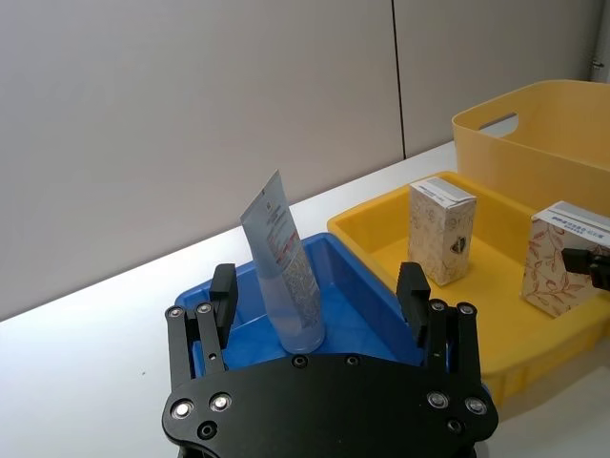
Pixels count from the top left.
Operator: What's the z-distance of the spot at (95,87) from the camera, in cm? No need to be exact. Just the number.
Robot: 41
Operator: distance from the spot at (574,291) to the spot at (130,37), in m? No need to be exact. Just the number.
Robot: 0.49
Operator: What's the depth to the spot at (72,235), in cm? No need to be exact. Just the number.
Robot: 47
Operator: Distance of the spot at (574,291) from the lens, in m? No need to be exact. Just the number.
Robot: 0.30
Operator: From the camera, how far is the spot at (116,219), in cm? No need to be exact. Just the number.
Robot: 49
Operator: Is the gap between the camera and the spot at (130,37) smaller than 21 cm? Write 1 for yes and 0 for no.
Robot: 0
